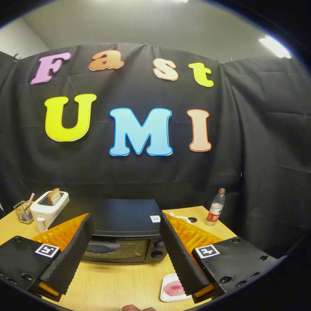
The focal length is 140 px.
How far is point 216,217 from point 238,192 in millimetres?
440

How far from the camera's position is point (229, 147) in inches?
33.99

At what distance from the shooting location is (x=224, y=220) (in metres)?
0.853

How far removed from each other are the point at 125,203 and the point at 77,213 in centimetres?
18.4

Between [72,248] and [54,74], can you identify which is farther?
[54,74]

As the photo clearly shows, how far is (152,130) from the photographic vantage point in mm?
760

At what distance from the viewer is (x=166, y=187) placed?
2.634 feet

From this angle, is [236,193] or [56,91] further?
[236,193]

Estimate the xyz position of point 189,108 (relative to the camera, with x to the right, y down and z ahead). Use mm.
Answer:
(227, -335, 816)

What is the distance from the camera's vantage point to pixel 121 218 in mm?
357

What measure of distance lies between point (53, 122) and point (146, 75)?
2.114 feet

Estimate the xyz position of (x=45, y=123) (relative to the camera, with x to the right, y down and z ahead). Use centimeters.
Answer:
(-60.7, -21.5, 58.3)

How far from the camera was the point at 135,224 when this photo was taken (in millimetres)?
332

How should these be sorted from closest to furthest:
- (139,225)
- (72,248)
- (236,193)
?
(72,248) < (139,225) < (236,193)

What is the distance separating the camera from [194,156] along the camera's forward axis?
0.841 metres

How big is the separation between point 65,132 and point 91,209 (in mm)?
501

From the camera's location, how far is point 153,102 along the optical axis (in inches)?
29.63

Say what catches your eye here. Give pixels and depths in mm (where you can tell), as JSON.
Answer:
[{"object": "wire basket", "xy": [24, 212]}, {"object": "wooden table", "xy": [110, 285]}, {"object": "white pop-up toaster", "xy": [49, 208], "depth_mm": 345}, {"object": "black toaster oven", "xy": [120, 235], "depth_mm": 270}, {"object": "plastic bottle", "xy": [216, 207], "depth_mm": 575}, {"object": "small white plate", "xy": [169, 297]}]
